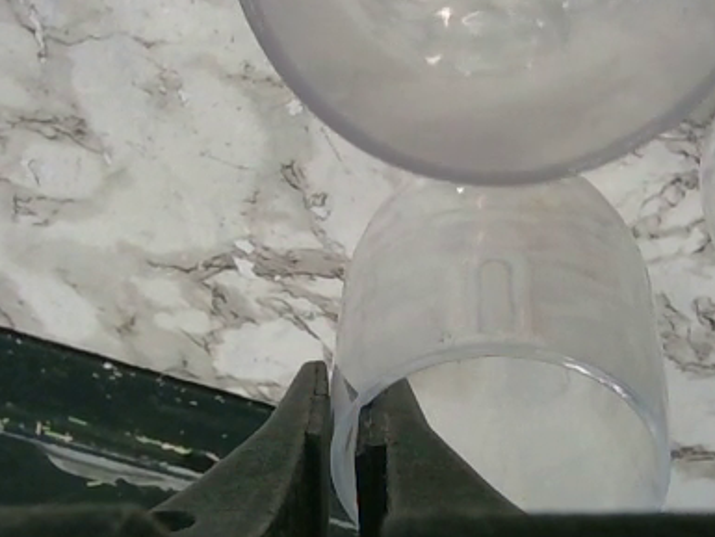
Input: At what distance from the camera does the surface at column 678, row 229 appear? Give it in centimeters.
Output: around 30.4 centimetres
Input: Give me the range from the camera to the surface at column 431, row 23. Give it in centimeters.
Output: around 26.4 centimetres
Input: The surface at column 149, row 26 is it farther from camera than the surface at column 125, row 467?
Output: nope
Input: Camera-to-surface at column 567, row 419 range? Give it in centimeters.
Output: around 15.6 centimetres
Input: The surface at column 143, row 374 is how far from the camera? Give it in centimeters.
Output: around 36.4 centimetres
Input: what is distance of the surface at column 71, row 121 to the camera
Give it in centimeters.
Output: around 30.0 centimetres
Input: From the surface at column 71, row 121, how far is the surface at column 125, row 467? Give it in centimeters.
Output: around 18.9 centimetres
